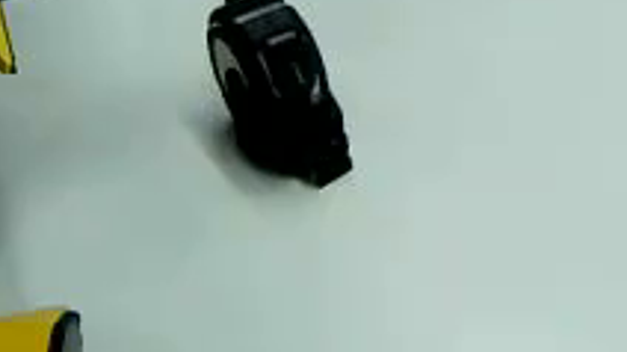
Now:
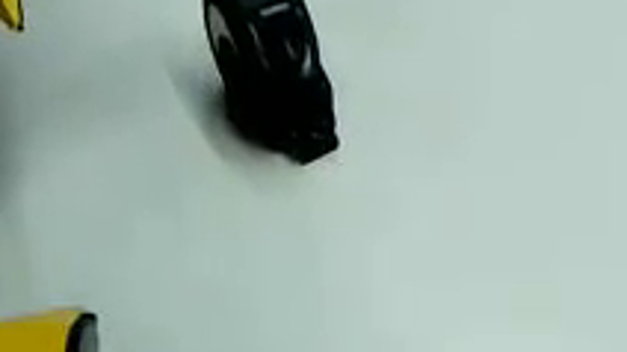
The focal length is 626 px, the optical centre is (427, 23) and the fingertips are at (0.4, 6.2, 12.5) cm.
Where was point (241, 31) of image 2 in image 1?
[249, 61]
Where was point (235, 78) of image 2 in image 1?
[243, 107]
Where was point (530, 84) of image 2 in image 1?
[531, 94]
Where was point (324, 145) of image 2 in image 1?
[338, 168]
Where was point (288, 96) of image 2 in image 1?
[299, 121]
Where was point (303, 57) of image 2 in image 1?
[312, 83]
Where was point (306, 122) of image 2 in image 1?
[318, 146]
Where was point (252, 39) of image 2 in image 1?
[261, 69]
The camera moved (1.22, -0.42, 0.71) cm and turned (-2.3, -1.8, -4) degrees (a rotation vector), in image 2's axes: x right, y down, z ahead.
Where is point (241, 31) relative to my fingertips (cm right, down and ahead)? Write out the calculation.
Match in image 1: (249, 61)
Lens distortion: small
With the camera's turn undone = (249, 61) rotated by (2.3, 1.8, 4) degrees = (269, 24)
Parallax in x = 269 - 241 = 28 px
Pixels from centre = 269 - 427 = -158 px
Depth = (focal length · move right - pixels from centre · move ahead) / parallax = (626 · 1.22 - (-158) · 0.71) / 28 = (763.72 - (-112.18)) / 28 = 875.9 / 28 = 31.3 cm
Right of the camera ≈ -9.6 cm
Down from the camera ≈ 0.4 cm
From the fingertips = (right, down, depth) - fingertips = (-9.6, 0.4, 31.3) - (0.4, 6.2, 12.5) = (-10.0, -5.8, 18.8) cm
Between the fingers? no
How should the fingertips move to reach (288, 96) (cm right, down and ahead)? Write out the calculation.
Match in image 1: (299, 121)
Lens distortion: small
With the camera's turn undone = (299, 121) rotated by (2.3, 1.8, 4) degrees = (314, 87)
Parallax in x = 314 - 288 = 26 px
Pixels from centre = 314 - 427 = -113 px
Depth = (focal length · move right - pixels from centre · move ahead) / parallax = (626 · 1.22 - (-113) · 0.71) / 26 = (763.72 - (-80.23)) / 26 = 843.95 / 26 = 32.5 cm
Right of the camera ≈ -7.4 cm
Down from the camera ≈ 3.9 cm
From the fingertips = (right, down, depth) - fingertips = (-7.4, 3.9, 32.5) - (0.4, 6.2, 12.5) = (-7.8, -2.3, 20.0) cm
Between the fingers? no
